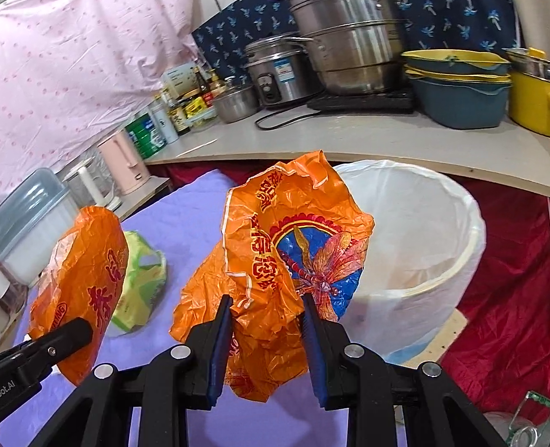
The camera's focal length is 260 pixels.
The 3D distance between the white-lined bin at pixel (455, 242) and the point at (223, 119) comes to thirty-five inches.
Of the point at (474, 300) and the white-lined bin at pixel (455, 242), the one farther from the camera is the point at (474, 300).
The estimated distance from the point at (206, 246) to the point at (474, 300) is twenty-six inches.
